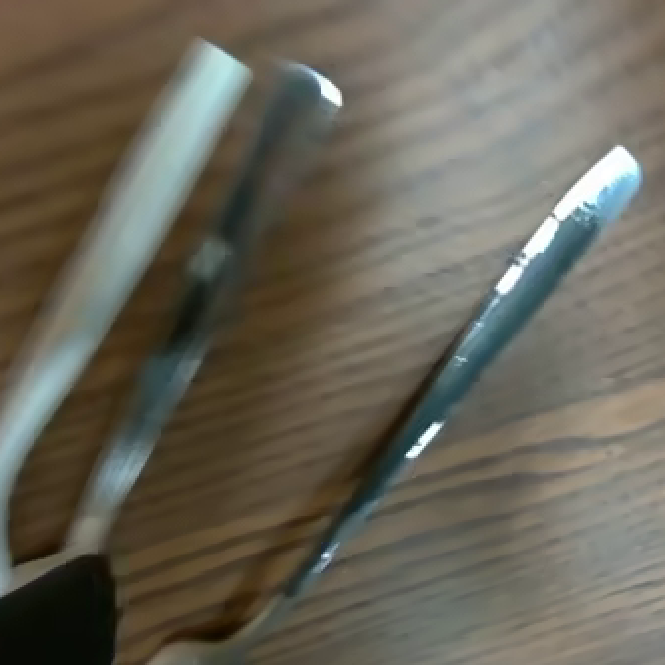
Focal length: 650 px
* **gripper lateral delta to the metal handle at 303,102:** Left: 0.9 inches.
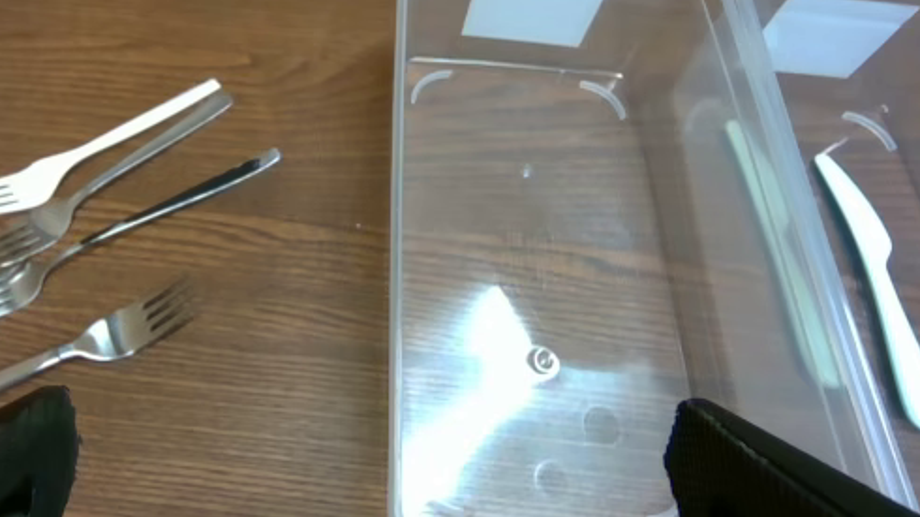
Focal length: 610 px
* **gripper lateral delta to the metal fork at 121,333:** Left: 5.2 inches.
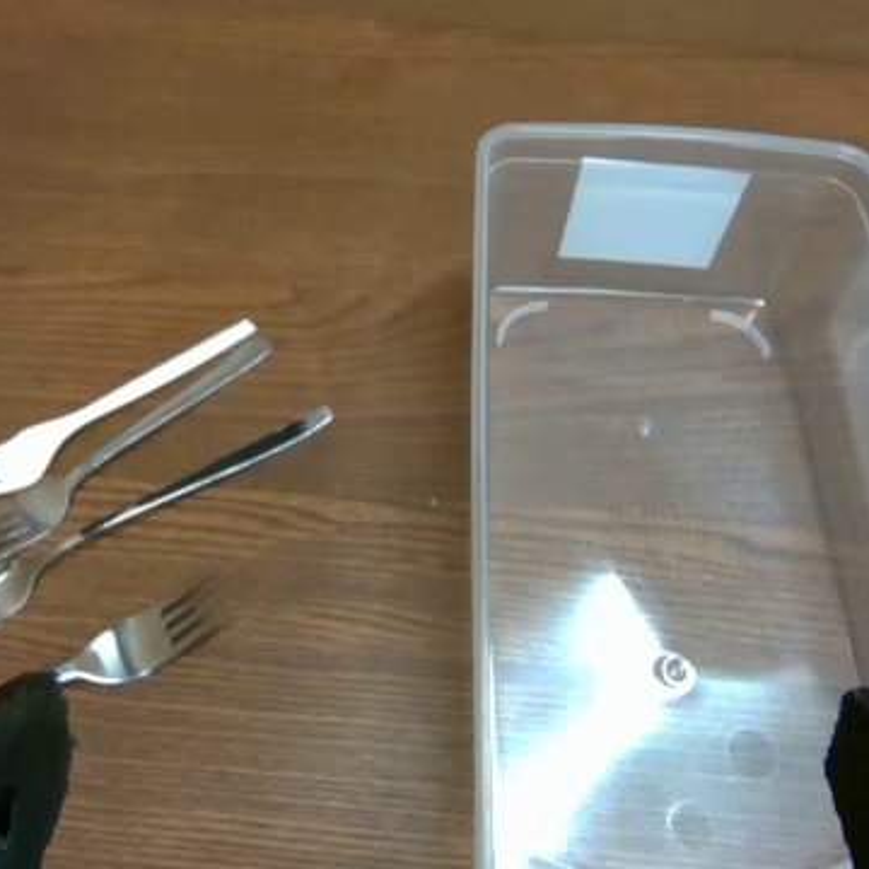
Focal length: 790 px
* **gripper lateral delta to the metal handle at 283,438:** Left: 3.2 inches.
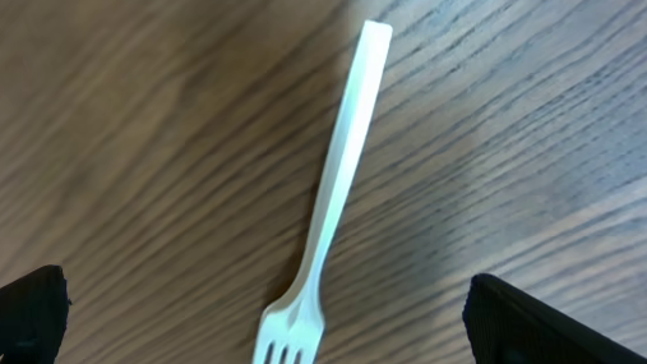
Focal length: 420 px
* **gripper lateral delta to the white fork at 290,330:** Right: 0.4 inches.
